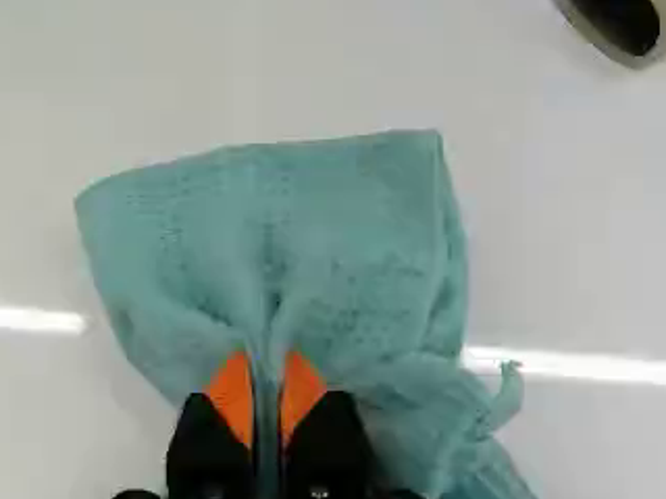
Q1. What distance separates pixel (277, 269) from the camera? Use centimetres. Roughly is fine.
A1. Approximately 19cm.

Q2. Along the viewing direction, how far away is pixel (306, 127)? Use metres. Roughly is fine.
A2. I'd estimate 0.30m.

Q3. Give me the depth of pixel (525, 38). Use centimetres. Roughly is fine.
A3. Approximately 36cm.

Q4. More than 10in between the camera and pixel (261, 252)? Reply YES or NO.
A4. NO

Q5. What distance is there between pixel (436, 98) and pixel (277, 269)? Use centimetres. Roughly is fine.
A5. ~19cm

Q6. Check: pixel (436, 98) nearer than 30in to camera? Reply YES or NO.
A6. YES

